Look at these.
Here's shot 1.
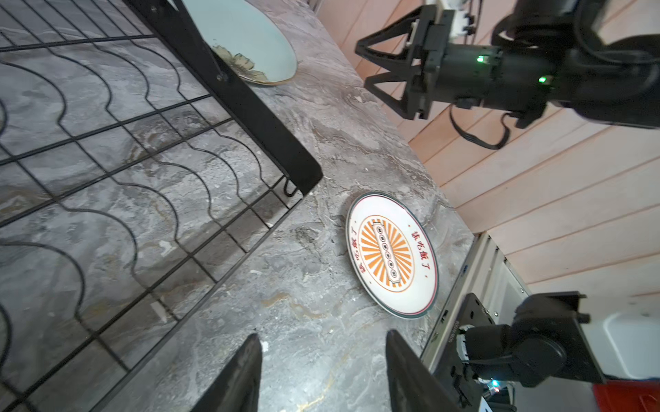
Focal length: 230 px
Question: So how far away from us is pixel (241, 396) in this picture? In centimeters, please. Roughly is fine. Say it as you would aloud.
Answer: Seven centimetres

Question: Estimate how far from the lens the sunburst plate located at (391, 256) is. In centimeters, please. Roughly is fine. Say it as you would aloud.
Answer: Thirty-five centimetres

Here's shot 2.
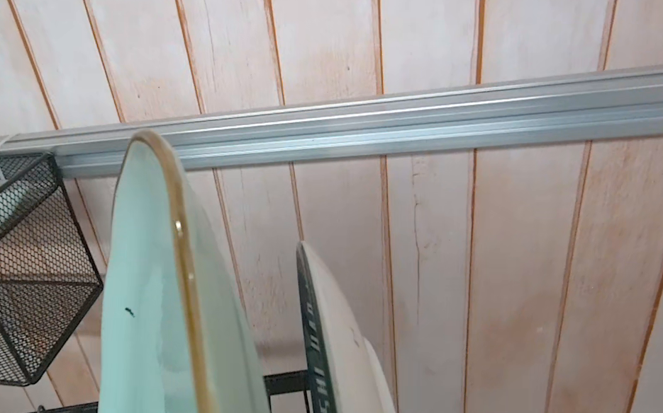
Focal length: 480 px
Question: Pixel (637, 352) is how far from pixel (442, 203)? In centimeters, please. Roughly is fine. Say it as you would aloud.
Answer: Twenty-one centimetres

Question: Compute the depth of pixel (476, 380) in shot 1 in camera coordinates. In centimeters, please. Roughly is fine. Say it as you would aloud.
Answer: Thirty-two centimetres

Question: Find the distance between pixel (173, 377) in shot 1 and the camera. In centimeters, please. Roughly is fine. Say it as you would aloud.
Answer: Eighteen centimetres

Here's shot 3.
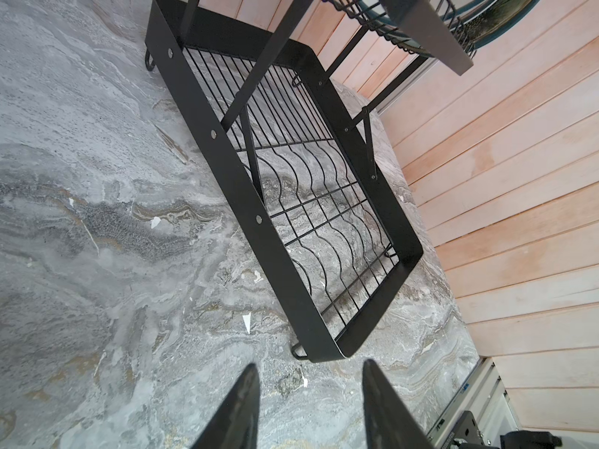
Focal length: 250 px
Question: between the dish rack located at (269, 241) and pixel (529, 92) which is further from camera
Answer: Pixel (529, 92)

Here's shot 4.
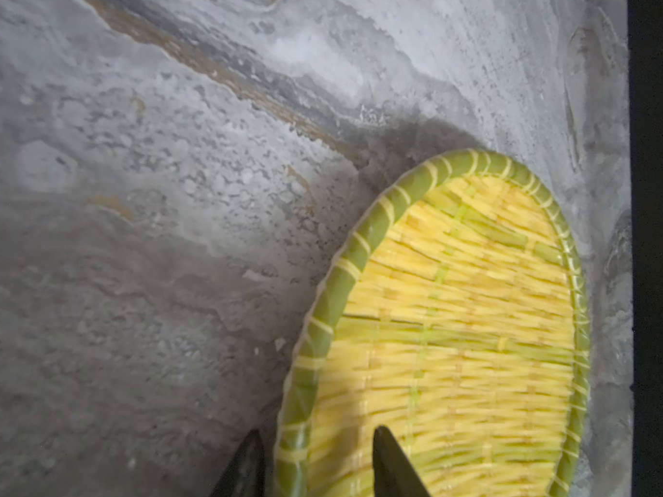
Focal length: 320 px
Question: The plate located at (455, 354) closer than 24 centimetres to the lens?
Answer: Yes

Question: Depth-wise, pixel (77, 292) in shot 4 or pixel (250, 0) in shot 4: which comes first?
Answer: Pixel (77, 292) in shot 4

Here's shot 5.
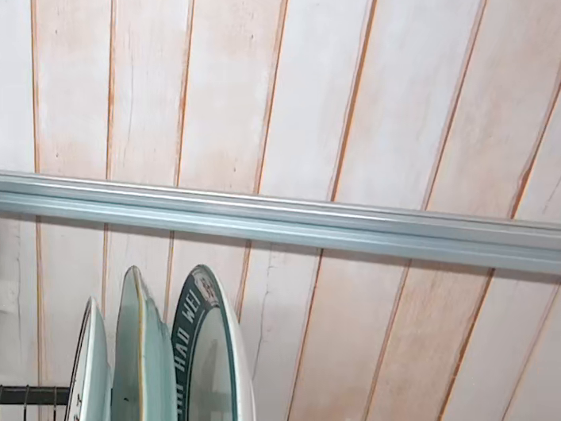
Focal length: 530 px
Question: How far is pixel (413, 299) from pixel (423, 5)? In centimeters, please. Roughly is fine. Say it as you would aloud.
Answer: Twenty-three centimetres

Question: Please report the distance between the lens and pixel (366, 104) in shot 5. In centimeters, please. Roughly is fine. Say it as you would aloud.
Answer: Fifty-one centimetres

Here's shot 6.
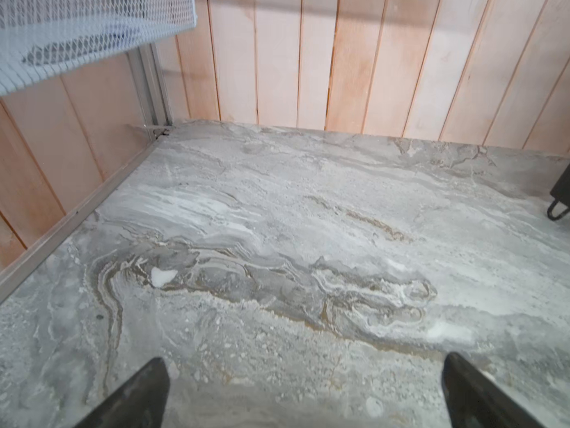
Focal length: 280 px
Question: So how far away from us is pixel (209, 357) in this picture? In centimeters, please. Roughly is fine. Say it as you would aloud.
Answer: Eighteen centimetres

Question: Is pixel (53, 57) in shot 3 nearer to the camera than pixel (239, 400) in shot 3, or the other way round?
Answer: Pixel (239, 400) in shot 3

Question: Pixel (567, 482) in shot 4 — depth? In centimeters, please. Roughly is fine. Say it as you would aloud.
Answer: Sixteen centimetres

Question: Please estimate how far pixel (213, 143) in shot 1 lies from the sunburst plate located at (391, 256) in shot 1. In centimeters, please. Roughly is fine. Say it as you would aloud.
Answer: Twenty-eight centimetres

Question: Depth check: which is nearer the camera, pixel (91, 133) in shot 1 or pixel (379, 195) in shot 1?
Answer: Pixel (91, 133) in shot 1

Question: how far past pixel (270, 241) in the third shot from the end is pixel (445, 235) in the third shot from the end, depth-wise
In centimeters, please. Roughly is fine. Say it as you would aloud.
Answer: Two centimetres

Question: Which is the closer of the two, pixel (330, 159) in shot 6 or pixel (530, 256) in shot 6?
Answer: Pixel (530, 256) in shot 6

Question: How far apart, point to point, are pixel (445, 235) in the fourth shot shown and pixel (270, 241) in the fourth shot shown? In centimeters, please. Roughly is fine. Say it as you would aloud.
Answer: Six centimetres

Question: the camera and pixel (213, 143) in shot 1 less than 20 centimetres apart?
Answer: No

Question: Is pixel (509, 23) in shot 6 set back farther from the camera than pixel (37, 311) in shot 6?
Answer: Yes

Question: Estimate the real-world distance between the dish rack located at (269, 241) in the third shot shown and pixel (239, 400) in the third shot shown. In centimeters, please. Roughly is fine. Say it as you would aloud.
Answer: Eighteen centimetres

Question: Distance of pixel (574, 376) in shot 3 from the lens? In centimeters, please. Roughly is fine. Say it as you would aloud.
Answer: Forty-nine centimetres

